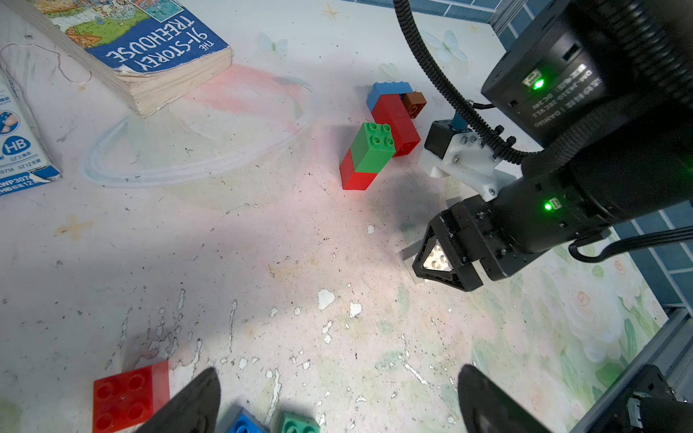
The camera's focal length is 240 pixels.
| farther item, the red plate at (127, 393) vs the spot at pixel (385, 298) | the spot at pixel (385, 298) |
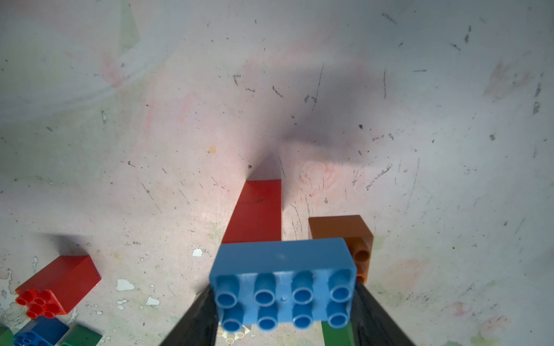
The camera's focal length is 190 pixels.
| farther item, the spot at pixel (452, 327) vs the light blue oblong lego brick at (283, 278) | the spot at pixel (452, 327) |
